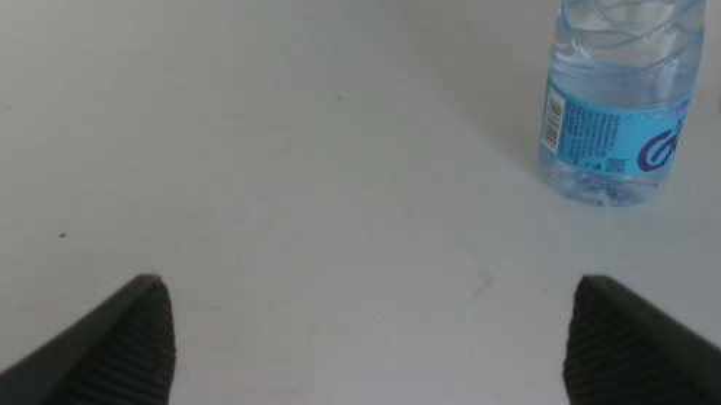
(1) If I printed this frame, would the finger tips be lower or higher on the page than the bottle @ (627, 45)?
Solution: lower
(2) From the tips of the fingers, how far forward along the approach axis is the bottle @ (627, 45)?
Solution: 18.2 cm
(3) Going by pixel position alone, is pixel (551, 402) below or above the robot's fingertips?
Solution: below
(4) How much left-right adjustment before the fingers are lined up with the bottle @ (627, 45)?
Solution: 11.7 cm to the right
